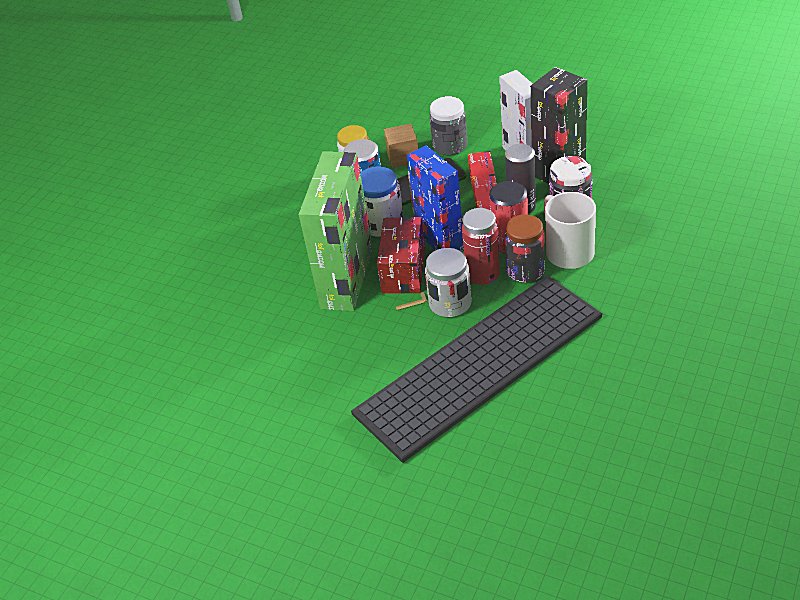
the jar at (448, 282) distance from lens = 5.8 ft
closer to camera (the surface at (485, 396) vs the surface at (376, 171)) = The surface at (485, 396)
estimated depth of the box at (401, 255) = 6.1 ft
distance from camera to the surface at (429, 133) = 7.3 ft
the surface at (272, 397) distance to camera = 5.8 ft
